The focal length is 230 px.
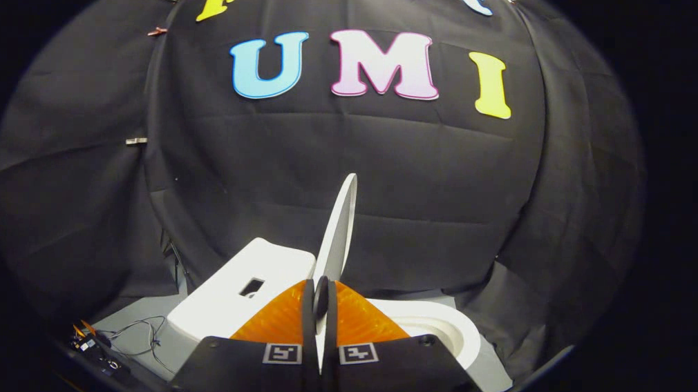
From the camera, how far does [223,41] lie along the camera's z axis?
0.653 meters

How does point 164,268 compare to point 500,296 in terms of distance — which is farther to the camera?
point 164,268

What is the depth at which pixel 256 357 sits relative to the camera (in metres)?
0.053

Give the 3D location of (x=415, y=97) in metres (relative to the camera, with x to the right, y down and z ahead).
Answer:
(0.240, -0.388, 0.696)

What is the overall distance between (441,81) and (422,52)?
14.6cm

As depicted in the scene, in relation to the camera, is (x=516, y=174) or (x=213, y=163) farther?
(x=213, y=163)

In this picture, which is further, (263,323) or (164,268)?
(164,268)

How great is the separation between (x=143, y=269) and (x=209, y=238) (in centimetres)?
55.6

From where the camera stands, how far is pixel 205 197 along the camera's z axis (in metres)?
0.935

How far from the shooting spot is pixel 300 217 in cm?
89.8

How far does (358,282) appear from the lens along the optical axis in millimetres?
990

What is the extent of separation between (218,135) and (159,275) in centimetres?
111.8

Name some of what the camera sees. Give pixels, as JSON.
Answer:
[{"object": "white lid", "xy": [338, 228]}]

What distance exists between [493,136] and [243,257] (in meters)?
0.936

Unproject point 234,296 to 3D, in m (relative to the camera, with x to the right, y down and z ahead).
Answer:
(-0.210, 0.220, 0.348)

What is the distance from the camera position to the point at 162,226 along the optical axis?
3.173 ft

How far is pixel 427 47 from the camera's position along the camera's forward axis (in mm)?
628

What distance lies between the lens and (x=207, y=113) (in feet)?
2.540
